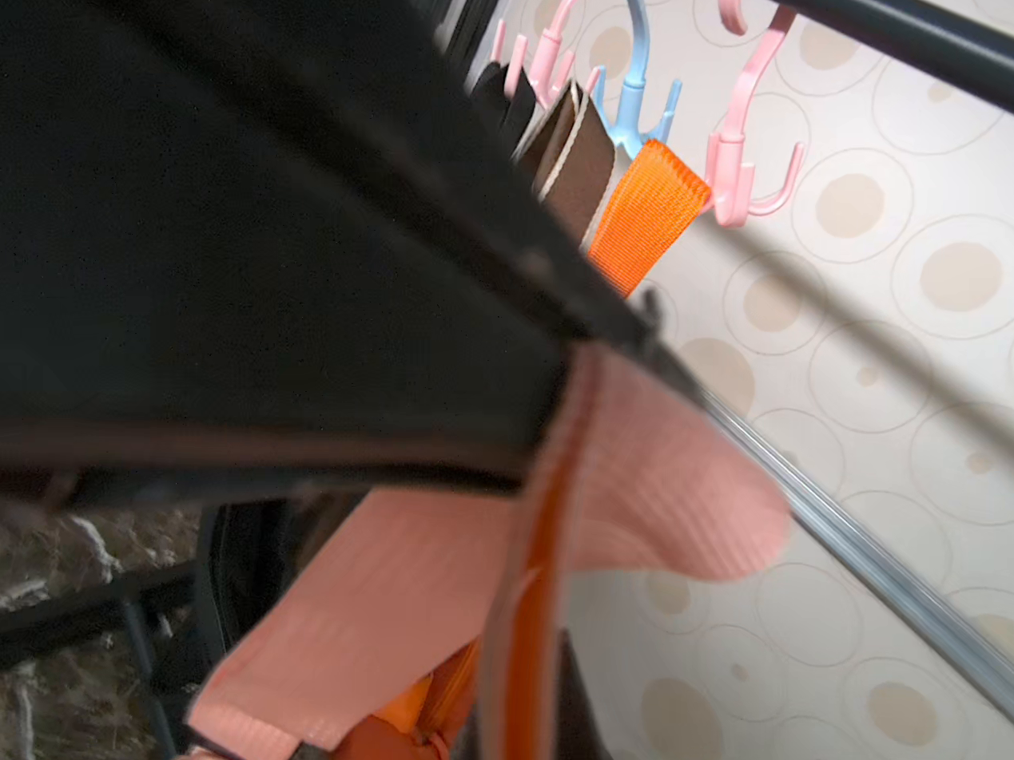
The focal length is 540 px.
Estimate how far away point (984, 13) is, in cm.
46.4
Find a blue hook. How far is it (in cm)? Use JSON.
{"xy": [626, 134], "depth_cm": 30.6}
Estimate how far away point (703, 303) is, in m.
0.618
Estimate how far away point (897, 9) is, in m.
0.198
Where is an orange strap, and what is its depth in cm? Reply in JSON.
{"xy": [658, 197], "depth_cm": 25.6}
